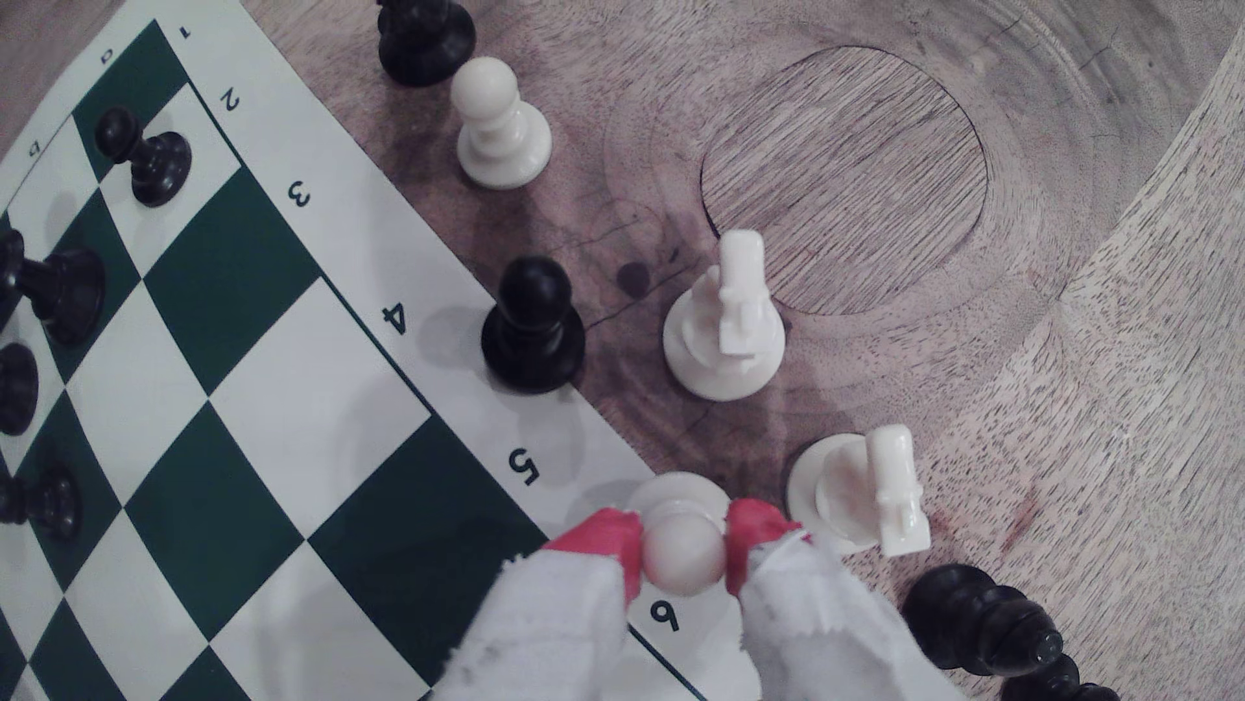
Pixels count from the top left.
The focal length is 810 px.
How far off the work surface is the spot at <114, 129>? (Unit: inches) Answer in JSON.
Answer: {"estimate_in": 1.2}
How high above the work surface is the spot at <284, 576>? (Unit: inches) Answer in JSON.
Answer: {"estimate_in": 0.0}
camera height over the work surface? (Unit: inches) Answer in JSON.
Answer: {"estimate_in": 5.6}
